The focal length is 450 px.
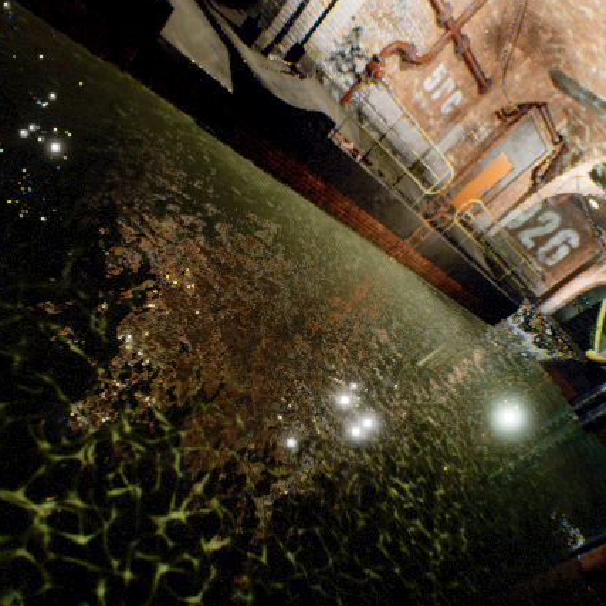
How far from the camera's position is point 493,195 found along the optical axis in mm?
15835

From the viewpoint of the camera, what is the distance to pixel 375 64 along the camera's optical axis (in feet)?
35.1

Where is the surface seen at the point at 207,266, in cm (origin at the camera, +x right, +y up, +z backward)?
(-213, 78, -1024)

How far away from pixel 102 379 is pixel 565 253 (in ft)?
78.9

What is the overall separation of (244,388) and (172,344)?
79.1 inches

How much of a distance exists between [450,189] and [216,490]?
11497mm

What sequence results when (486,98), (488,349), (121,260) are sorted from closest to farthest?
(121,260) < (486,98) < (488,349)

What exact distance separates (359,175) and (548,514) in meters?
17.4

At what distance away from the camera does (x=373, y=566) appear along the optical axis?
31.4 ft

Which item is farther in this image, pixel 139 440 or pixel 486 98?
pixel 486 98

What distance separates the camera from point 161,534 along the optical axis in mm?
6738

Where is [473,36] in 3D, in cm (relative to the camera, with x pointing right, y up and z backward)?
(401, 623, -1135)

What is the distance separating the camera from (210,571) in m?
6.79

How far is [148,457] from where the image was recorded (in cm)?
757

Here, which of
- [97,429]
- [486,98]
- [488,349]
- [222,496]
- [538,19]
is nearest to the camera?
[97,429]

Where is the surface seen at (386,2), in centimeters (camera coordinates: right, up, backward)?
(173, 616, -1001)

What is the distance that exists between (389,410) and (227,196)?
379 inches

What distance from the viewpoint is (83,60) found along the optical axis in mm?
6080

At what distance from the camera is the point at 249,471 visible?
8.91m

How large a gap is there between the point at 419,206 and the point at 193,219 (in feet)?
22.2

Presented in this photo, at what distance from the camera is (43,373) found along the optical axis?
712 cm

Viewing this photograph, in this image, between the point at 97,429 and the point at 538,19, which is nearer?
the point at 97,429

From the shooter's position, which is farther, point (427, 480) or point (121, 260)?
point (427, 480)
